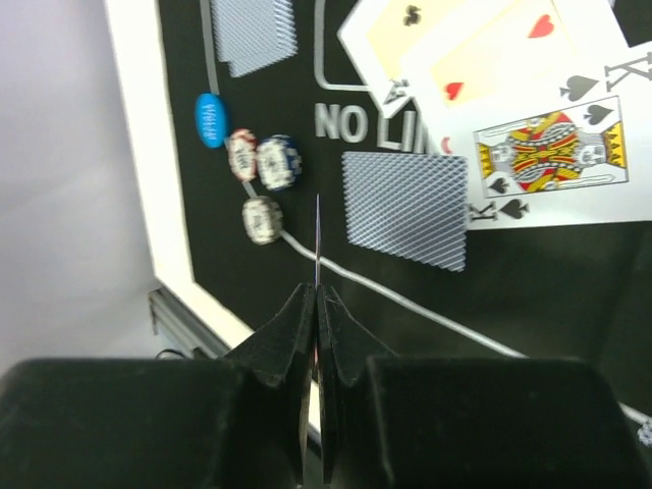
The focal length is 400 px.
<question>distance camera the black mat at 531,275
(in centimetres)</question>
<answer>18.8</answer>
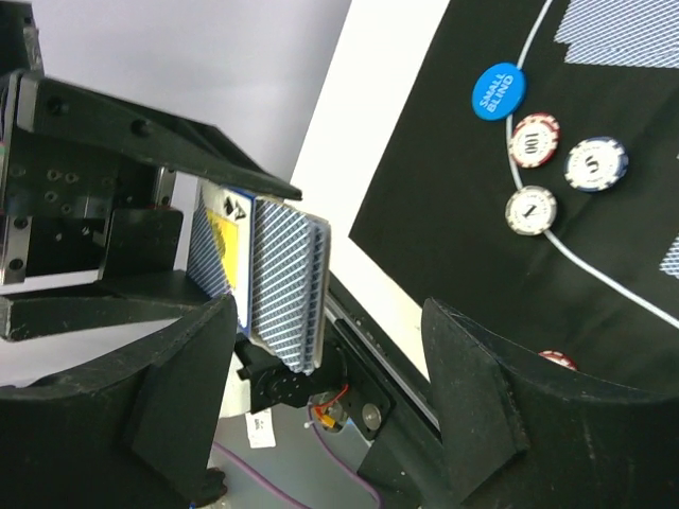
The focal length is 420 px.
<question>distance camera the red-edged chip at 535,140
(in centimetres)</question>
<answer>34.6</answer>
